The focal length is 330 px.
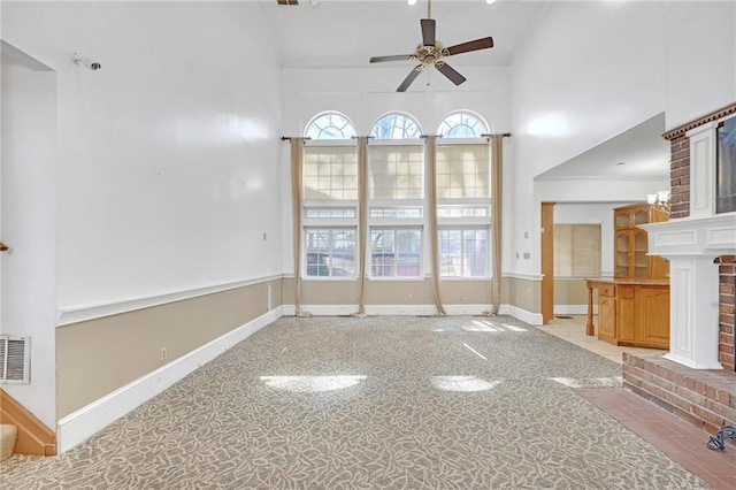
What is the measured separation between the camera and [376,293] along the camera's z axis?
720cm

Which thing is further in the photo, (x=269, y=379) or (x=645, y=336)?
(x=645, y=336)

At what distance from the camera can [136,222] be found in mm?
2795

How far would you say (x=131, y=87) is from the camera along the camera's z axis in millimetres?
2775

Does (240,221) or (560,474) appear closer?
(560,474)

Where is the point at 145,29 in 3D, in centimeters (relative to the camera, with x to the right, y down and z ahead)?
(-196, -190, 295)

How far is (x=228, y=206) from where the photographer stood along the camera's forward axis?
4480 millimetres

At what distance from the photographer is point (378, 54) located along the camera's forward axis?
6.79 m

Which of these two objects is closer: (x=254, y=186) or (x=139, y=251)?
(x=139, y=251)

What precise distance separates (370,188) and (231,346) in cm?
421

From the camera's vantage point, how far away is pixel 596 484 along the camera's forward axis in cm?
185

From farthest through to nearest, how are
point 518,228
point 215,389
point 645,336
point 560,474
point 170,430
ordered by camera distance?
1. point 518,228
2. point 645,336
3. point 215,389
4. point 170,430
5. point 560,474

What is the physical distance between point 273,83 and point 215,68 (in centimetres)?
255

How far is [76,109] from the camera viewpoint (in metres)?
2.29

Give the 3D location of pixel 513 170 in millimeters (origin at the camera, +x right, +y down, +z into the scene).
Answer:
(3060, -1560, 7027)

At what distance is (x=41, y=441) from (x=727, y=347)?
4.90 m

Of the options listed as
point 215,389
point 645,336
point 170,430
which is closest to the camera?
point 170,430

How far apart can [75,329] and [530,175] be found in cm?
665

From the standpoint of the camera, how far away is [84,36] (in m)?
2.35

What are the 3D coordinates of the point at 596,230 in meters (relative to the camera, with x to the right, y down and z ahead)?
(5.33, -0.34, 7.80)

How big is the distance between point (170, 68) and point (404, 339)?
4.39 metres

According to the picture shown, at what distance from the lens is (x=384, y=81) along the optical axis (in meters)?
7.18

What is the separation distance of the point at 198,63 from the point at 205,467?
395 cm
